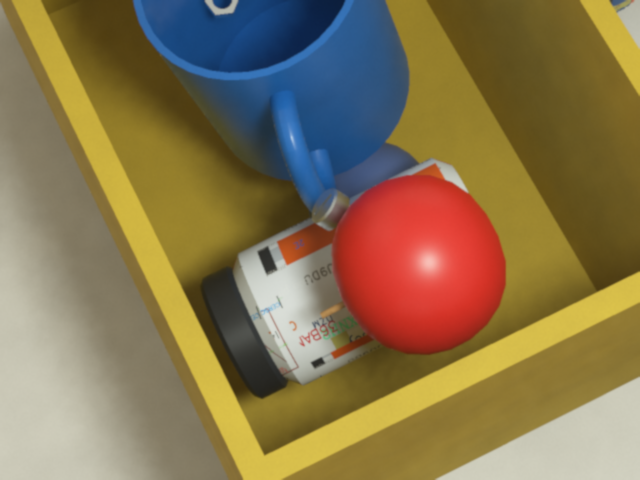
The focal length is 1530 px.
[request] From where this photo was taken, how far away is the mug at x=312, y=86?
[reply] ~59 centimetres.
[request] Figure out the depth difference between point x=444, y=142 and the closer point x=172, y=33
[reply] ~10 centimetres.
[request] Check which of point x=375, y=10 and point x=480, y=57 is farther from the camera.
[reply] Point x=480, y=57.
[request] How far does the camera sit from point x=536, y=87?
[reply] ~66 centimetres.
